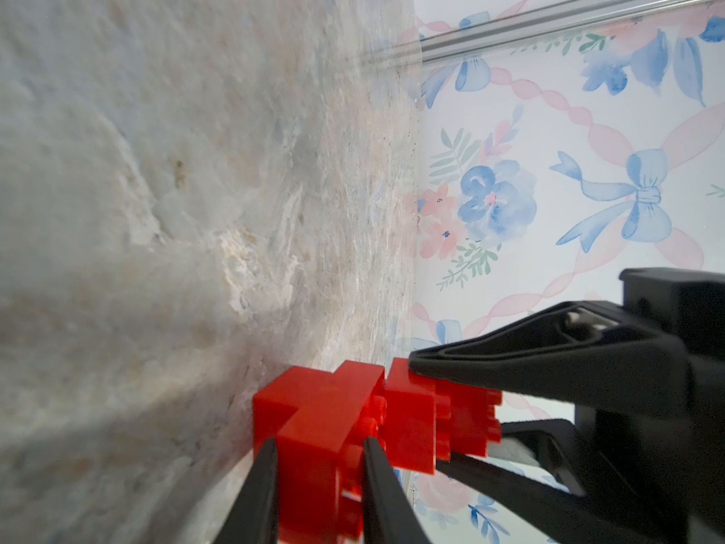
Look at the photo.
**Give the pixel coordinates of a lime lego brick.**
I don't see any lime lego brick in this image.

